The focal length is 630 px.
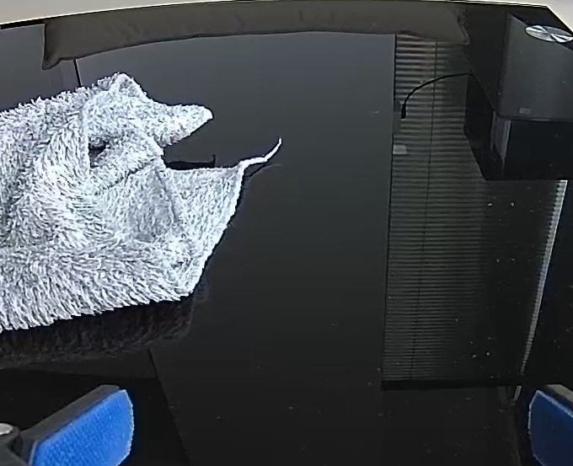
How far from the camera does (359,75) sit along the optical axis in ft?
1.249

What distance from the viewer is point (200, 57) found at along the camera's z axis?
0.423m

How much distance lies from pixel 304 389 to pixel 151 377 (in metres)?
0.049

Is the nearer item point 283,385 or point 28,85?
point 283,385

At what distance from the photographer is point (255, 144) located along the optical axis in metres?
0.315

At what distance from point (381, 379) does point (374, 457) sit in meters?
0.029

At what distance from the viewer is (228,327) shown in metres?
0.211

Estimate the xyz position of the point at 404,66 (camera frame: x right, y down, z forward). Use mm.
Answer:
(75, -108, 391)

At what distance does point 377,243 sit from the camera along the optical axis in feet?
0.805

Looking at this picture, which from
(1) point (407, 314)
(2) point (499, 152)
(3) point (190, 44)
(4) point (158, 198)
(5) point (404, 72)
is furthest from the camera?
(3) point (190, 44)

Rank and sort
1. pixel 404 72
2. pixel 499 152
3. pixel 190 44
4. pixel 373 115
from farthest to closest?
pixel 190 44
pixel 404 72
pixel 373 115
pixel 499 152

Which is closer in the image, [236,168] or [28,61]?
[236,168]

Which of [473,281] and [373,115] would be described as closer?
[473,281]

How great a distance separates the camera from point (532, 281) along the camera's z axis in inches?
8.74

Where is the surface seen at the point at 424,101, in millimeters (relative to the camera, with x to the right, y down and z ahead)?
(78, -76, 348)

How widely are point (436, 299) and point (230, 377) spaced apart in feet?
0.256

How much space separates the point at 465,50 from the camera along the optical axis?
413 millimetres

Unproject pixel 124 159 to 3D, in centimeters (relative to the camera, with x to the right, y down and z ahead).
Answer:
(-7.5, -3.4, 28.2)

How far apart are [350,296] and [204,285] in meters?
0.054

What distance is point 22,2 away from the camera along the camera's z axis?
0.744m

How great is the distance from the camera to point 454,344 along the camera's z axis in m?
0.199

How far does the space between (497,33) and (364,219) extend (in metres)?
0.273

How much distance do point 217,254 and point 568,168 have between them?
0.573 feet
